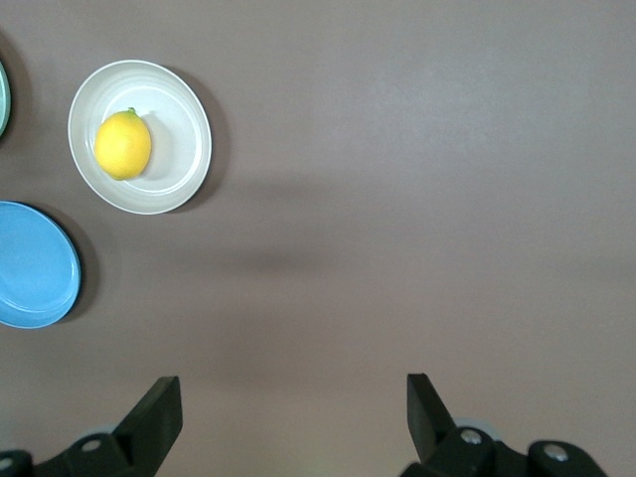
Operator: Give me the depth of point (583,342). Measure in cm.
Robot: 53.3 centimetres
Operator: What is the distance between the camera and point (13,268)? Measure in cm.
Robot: 58.7 centimetres
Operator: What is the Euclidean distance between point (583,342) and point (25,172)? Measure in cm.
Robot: 83.7 centimetres
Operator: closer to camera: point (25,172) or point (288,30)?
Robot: point (288,30)
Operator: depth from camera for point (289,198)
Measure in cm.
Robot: 52.8 centimetres
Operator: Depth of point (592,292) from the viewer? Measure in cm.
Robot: 51.6 centimetres
